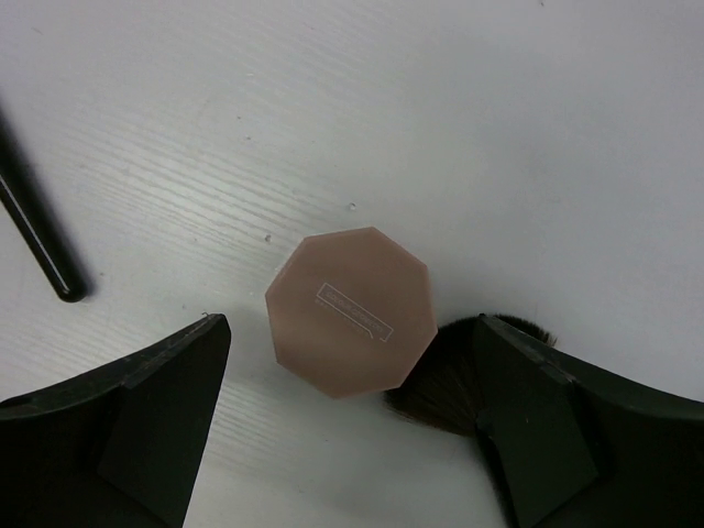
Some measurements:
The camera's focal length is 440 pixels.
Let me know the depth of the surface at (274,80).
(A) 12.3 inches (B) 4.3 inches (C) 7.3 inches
C

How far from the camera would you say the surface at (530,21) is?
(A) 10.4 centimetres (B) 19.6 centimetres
B

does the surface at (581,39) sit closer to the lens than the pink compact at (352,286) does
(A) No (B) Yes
A

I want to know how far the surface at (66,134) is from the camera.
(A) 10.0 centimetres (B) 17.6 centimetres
B

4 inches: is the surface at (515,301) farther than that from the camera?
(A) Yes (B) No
A

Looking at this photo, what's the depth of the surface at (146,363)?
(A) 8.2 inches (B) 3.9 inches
B

